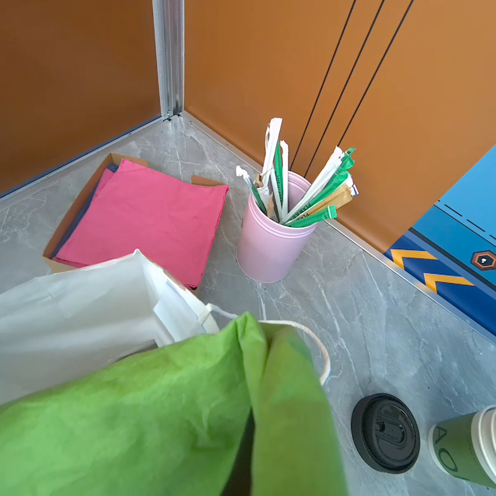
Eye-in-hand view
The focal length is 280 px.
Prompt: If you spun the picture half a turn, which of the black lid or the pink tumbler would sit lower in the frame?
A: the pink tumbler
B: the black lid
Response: A

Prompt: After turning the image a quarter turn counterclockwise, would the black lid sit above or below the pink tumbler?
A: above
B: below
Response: A

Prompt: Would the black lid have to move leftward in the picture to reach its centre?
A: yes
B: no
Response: A

